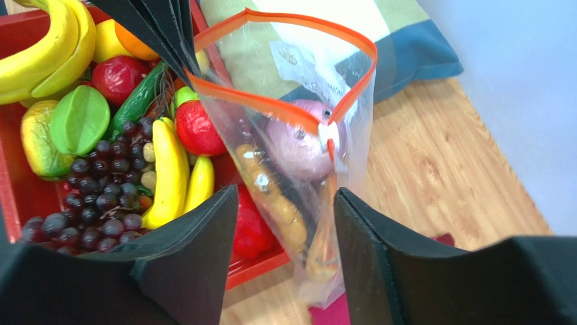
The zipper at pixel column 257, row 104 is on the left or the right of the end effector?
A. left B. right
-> A
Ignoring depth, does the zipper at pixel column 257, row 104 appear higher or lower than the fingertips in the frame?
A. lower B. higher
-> B
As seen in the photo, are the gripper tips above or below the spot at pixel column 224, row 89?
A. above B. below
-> B
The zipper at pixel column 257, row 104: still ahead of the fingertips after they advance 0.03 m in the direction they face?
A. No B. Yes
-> B
